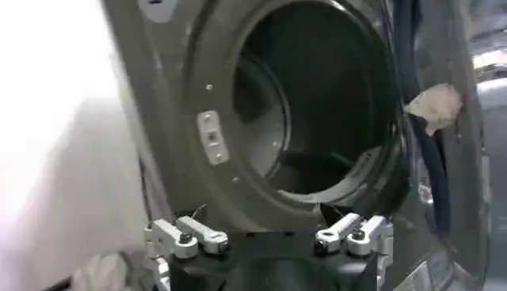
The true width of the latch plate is 34 mm.
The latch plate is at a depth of 414 mm.
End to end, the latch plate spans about 85 mm.
